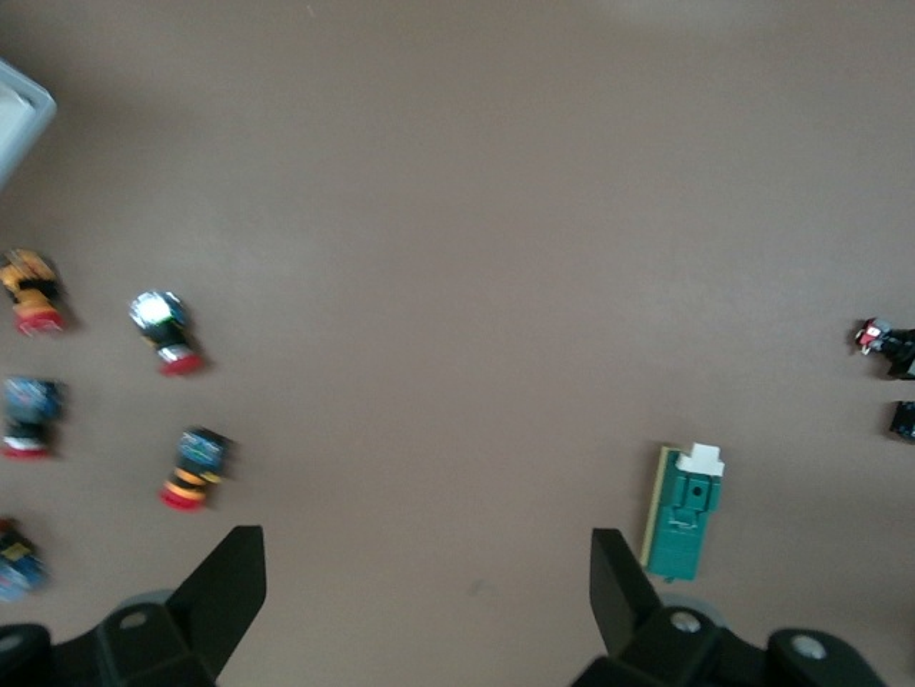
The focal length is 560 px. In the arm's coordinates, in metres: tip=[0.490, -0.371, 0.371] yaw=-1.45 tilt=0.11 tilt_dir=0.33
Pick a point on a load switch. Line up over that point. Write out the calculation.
Load switch: pixel (684, 510)
Going straight down, the gripper lands at: (462, 420)
Error right in the image ≈ 0.203 m
Error up in the image ≈ -0.084 m
Image right, in the arm's axes = (cos(yaw), sin(yaw)) = (cos(-1.45), sin(-1.45)) = (0.121, -0.993)
Image up, in the arm's axes = (-sin(yaw), cos(yaw)) = (0.993, 0.121)
Move = error right × image right + error up × image up = 0.203 × (0.121, -0.993) + (-0.084) × (0.993, 0.121) = (-0.059, -0.212) m
Goal = tip + move = (0.490, -0.371) + (-0.059, -0.212) = (0.431, -0.583) m
Length of the move = √((-0.059)² + (-0.212)²) = 0.220 m
Lined up already (within 0.02 m)? 0.220 ≥ 0.02, so no
